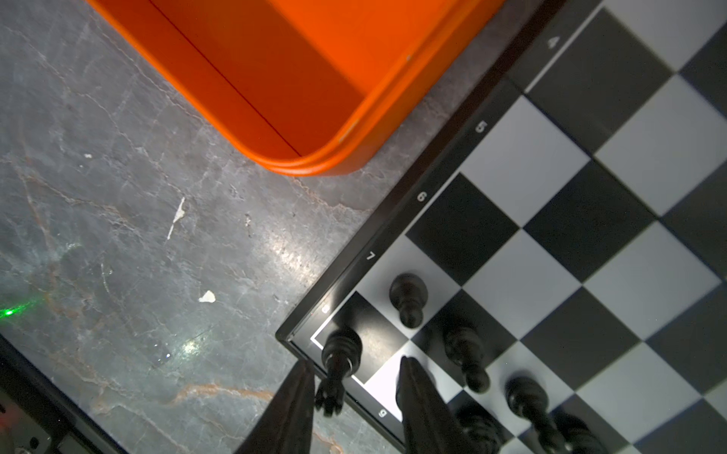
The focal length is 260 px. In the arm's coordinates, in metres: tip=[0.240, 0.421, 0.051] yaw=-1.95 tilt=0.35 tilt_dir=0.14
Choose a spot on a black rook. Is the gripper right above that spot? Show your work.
Black rook: at (341, 350)
Spot straight below the gripper: (360, 337)
Gap right in the image ≈ -0.008 m
Gap up in the image ≈ -0.002 m
Image right, in the arm's axes = (cos(yaw), sin(yaw)) = (cos(-1.95), sin(-1.95)) = (-0.370, -0.929)
Image up, in the arm's axes = (-sin(yaw), cos(yaw)) = (0.929, -0.370)
Move = gap right × image right + gap up × image up = -0.008 × (-0.370, -0.929) + (-0.002) × (0.929, -0.370) = (0.001, 0.008) m
Goal = tip + move = (0.240, 0.421) + (0.001, 0.008) = (0.241, 0.429) m
Distance to move = √(0.001² + 0.008²) = 0.008 m
Lined up (within 0.02 m)? 0.008 < 0.02, so yes
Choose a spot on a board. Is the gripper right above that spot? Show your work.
Board: at (523, 157)
Spot straight below the gripper: (360, 337)
Gap right in the image ≈ 0.060 m
Gap up in the image ≈ 0.073 m
Image right, in the arm's axes = (cos(yaw), sin(yaw)) = (cos(-1.95), sin(-1.95)) = (-0.370, -0.929)
Image up, in the arm's axes = (-sin(yaw), cos(yaw)) = (0.929, -0.370)
Move = gap right × image right + gap up × image up = 0.060 × (-0.370, -0.929) + 0.073 × (0.929, -0.370) = (0.046, -0.083) m
Goal = tip + move = (0.240, 0.421) + (0.046, -0.083) = (0.286, 0.338) m
Distance to move = √(0.046² + (-0.083)²) = 0.095 m
Lined up (within 0.02 m)? 0.095 ≥ 0.02, so no
